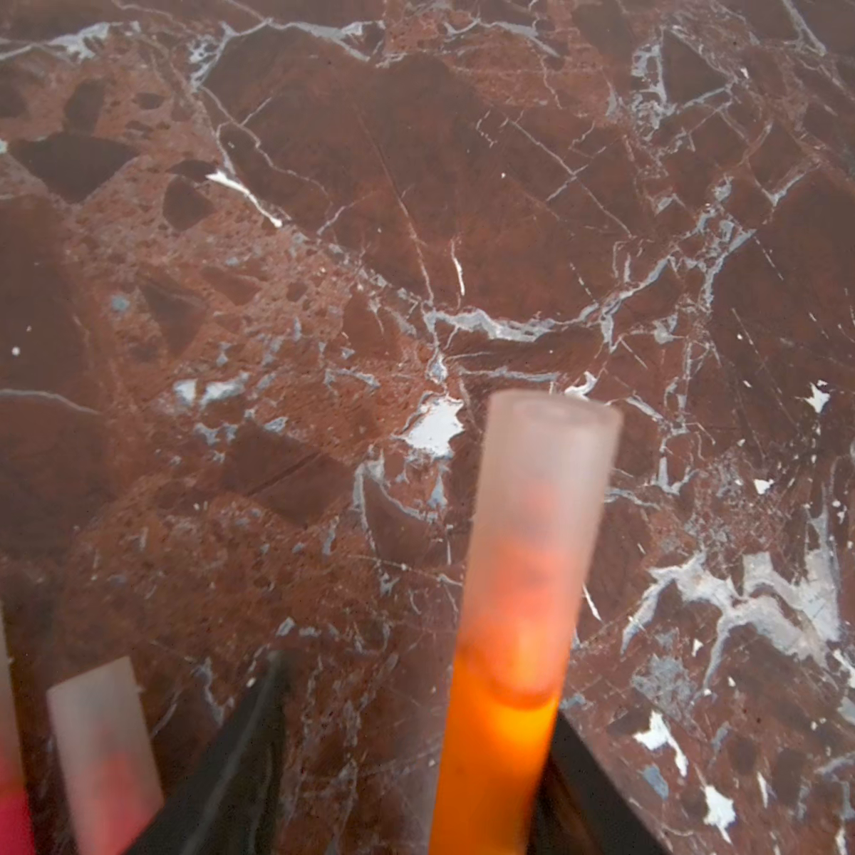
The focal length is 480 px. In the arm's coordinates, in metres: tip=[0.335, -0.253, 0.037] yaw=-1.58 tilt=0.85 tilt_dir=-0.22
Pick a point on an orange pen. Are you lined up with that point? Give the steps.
Orange pen: at (492, 763)
Where the gripper would land if lowered straight down: (393, 703)
Gap right in the image ~ 0.006 m
Gap up in the image ~ -0.003 m
Image right, in the arm's axes = (cos(yaw), sin(yaw)) = (cos(-1.58), sin(-1.58)) = (-0.009, -1.000)
Image up, in the arm's axes = (-sin(yaw), cos(yaw)) = (1.000, -0.009)
Move = gap right * image right + gap up * image up = 0.006 * (-0.009, -1.000) + (-0.003) * (1.000, -0.009) = (-0.003, -0.006) m
Target = tip + move = (0.335, -0.253) + (-0.003, -0.006) = (0.332, -0.259) m
Length of the move = sqrt((-0.003)**2 + (-0.006)**2) = 0.007 m
Lined up (within 0.02 m)? 0.007 < 0.02, so yes
